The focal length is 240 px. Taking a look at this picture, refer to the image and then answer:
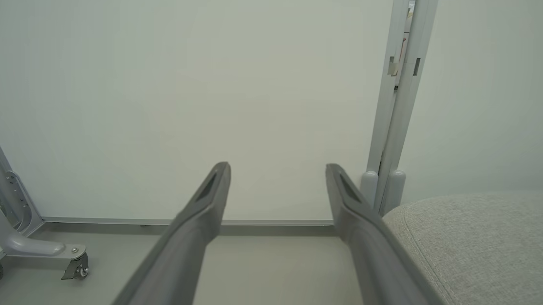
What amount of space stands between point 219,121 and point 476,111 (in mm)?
581

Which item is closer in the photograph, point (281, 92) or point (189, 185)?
point (281, 92)

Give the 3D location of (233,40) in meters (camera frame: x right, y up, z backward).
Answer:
(-0.078, 0.228, -0.480)

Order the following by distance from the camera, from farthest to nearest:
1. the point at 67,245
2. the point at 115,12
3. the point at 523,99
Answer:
1. the point at 67,245
2. the point at 523,99
3. the point at 115,12

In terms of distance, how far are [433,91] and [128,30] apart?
654 millimetres

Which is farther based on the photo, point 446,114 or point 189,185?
point 189,185

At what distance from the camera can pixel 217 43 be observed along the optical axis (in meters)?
0.48

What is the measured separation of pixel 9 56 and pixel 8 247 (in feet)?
1.53

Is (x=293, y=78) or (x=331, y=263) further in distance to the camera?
(x=331, y=263)

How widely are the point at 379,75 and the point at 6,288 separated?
3.444 ft

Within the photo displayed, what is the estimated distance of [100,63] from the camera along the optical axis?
50.1cm

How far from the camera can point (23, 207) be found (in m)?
0.66

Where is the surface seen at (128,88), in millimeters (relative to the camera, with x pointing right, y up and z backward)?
(-319, 143, -525)

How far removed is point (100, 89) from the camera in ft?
1.72

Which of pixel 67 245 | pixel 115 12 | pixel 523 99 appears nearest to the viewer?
pixel 115 12

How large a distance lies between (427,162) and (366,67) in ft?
0.94

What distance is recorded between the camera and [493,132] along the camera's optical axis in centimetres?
54.3

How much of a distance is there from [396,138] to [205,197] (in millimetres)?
573

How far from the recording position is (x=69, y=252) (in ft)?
1.93

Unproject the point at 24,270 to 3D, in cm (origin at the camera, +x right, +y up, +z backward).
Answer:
(-68.1, -32.6, -61.7)

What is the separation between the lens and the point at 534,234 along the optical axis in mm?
241

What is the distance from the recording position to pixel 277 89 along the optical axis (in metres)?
0.52

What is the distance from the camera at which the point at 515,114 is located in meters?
0.52
